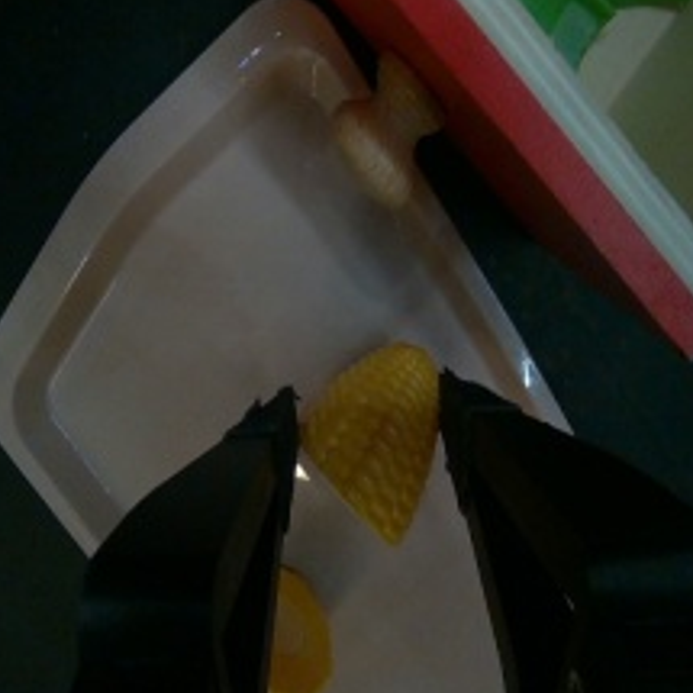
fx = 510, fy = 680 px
Input: Point to the pink tray, then give the depth in mm.
Output: <124, 291>, 170 mm
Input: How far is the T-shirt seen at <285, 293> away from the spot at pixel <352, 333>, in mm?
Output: No T-shirt in view.
Input: How much distance separates the camera from the spot at pixel <153, 468>, in mm?
Output: About 183 mm.
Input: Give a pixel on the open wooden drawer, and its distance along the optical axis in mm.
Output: No open wooden drawer in view.
Input: If I'm looking through this camera, how far away is the spot at pixel <301, 236>, in mm?
Output: About 165 mm.
